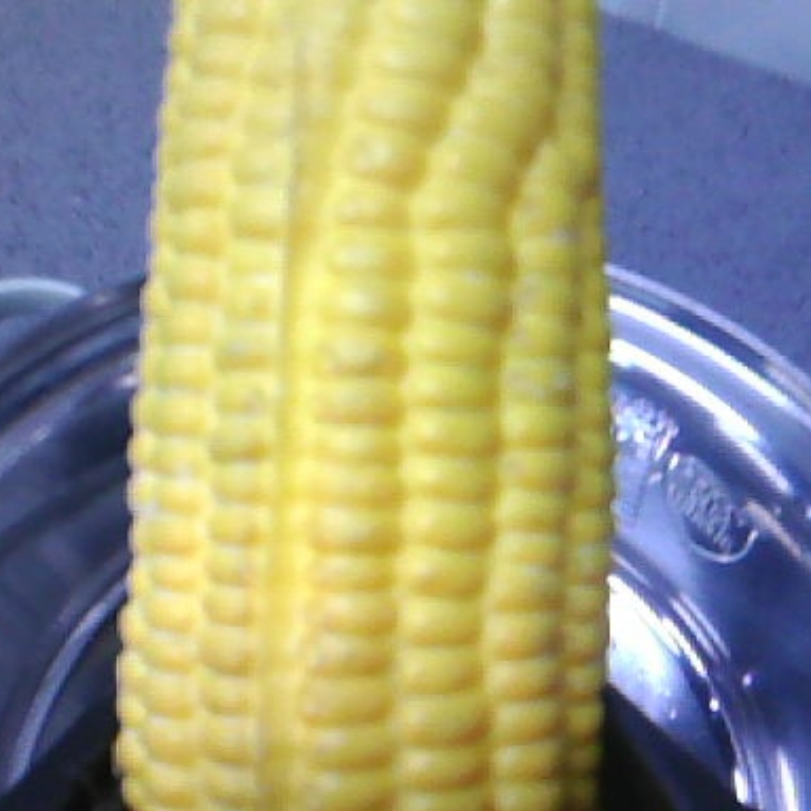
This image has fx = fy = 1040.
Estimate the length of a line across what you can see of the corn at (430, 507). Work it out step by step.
Actual span ≈ 4.1 cm
Edges: (131, 501), (608, 512)
Span in pixels = √((608 − 131)² + (512 − 501)²) = 477 px
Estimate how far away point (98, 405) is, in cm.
26.0
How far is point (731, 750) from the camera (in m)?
0.252
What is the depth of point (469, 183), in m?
0.082
